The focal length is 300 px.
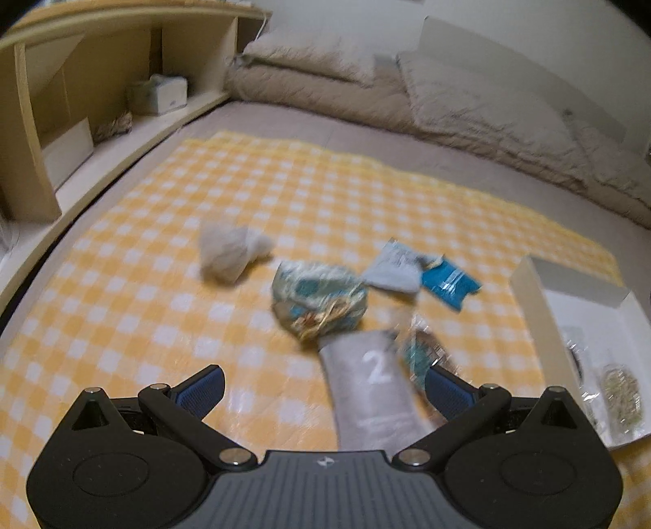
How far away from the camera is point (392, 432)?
0.203m

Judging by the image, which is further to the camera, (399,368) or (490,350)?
(490,350)

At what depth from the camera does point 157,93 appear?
0.503 metres

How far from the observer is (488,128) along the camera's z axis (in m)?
0.707

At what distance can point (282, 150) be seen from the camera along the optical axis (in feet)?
1.688

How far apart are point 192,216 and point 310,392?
10.38 inches

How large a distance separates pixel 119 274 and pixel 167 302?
7.2cm

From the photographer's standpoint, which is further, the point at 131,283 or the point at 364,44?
the point at 364,44

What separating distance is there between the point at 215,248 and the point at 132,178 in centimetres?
28.1

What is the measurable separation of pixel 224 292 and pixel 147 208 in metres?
0.189

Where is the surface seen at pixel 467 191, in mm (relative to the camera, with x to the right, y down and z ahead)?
(293, -219, 549)

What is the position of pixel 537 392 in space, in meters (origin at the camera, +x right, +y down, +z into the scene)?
(0.234, 0.106, 0.263)

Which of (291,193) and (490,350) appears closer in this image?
(490,350)

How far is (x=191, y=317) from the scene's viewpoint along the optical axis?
25.5 centimetres

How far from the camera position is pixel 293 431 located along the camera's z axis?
0.678 ft

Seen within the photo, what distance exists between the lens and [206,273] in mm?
292

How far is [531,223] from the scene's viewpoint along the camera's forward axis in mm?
514
